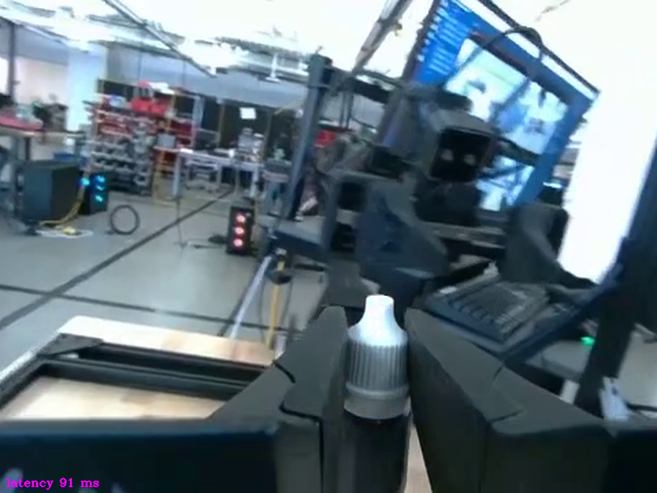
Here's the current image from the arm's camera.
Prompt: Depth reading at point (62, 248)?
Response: 3.52 m.

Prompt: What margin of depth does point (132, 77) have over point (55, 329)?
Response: 2.72 m.

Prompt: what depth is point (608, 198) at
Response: 3.43 m.

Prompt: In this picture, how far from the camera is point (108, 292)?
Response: 2.89 m.

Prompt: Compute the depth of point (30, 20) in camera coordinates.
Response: 4.65 m.

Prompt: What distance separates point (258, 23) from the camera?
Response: 5.07 m.

